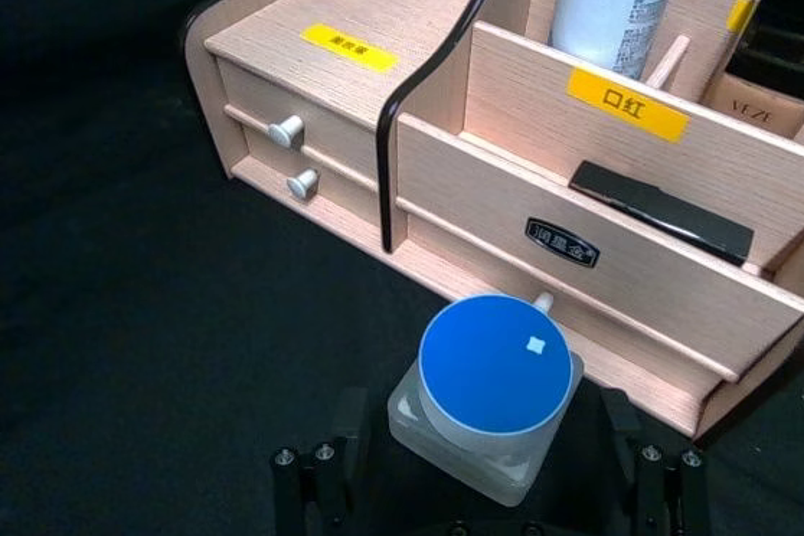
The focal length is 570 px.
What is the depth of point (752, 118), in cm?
23.4
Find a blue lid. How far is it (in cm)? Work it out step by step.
Location: (490, 386)
Endpoints: (420, 365), (571, 365)
Apparent span = 571 - 420 = 151 px
Actual span ≈ 5.2 cm
Distance = focal length * actual span / apparent span = 570 * 5.2 / 151 = 19.6 cm
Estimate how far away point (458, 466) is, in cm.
20.5
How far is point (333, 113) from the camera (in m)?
0.24
